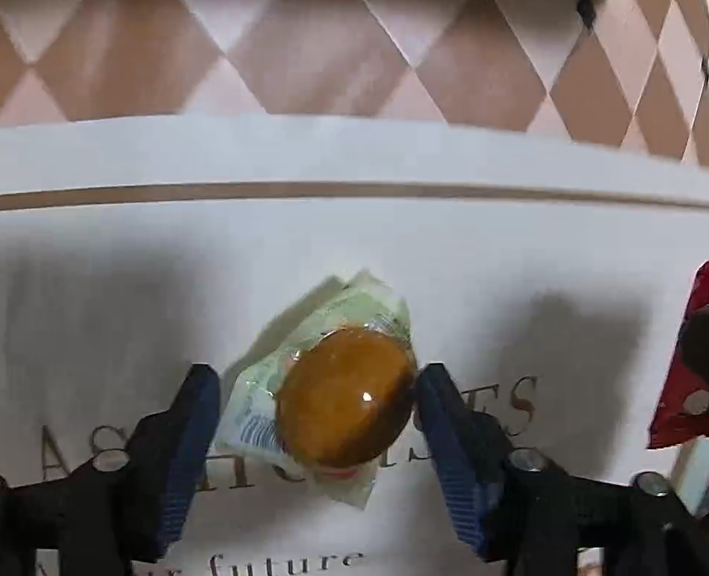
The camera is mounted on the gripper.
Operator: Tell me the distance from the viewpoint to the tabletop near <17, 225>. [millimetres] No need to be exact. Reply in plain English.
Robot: Close to 90 millimetres.
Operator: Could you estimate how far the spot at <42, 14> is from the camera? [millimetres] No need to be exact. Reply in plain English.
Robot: Looks like 80 millimetres.
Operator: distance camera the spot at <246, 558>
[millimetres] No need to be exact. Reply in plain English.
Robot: Depth: 131 millimetres.
